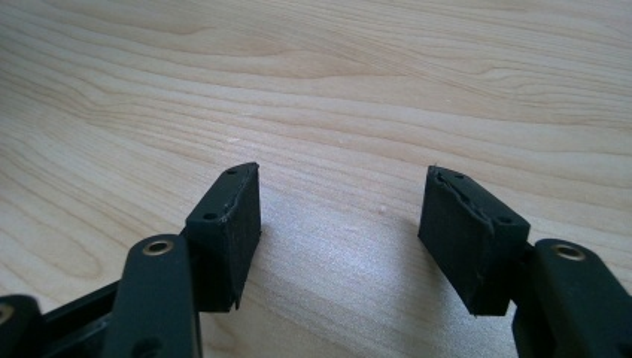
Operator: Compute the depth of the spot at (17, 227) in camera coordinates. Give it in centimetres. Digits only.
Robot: 10.7
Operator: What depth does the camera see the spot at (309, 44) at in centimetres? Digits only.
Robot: 17.1
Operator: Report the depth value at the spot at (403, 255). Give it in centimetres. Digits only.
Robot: 10.2
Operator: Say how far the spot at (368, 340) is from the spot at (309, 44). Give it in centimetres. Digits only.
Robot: 14.3
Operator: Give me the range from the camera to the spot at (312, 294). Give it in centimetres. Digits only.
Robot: 9.5
